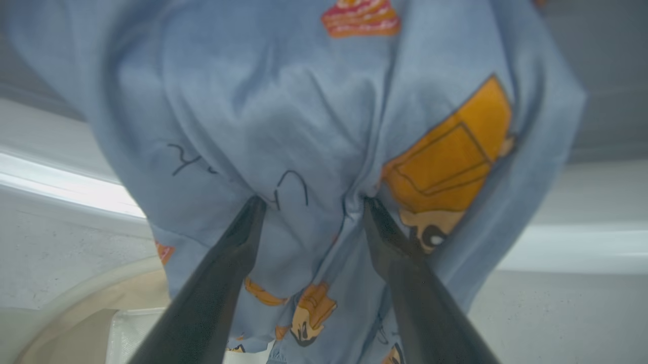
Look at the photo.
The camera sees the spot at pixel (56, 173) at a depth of 12 cm.
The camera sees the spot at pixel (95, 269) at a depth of 17 cm.
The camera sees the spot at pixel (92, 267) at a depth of 17 cm.
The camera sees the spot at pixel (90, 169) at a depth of 13 cm.
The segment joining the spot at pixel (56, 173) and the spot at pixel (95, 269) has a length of 9 cm.
